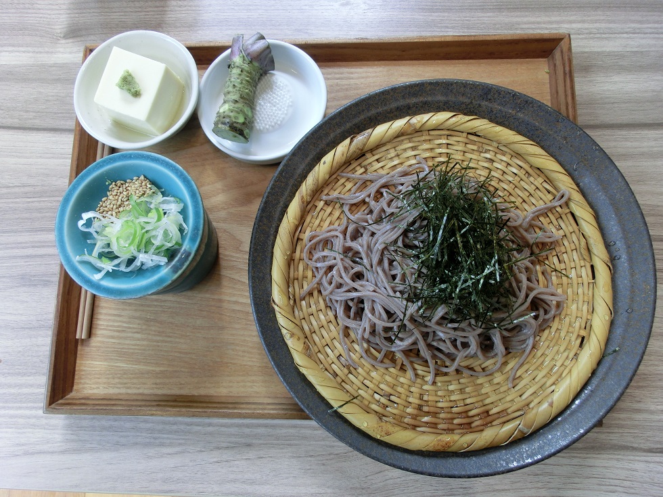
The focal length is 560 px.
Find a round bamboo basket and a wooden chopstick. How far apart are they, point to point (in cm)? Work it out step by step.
Round bamboo basket: at (448, 393), depth ≈ 37.6 cm
Wooden chopstick: at (84, 293), depth ≈ 44.2 cm
Offset in the image plane ≈ 28.0 cm
Depth offset = 44.2 − 37.6 = 6.6 cm
Total distance = √(offset in the image plane² + depth offset²) = √(28.0² + 6.6²) = 28.8 cm
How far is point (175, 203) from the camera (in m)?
0.397
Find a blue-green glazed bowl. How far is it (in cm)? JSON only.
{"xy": [151, 277], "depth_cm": 38.3}
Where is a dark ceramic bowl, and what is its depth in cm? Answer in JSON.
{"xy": [590, 184], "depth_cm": 38.8}
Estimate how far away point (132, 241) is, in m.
0.381
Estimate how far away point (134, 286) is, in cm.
37.9
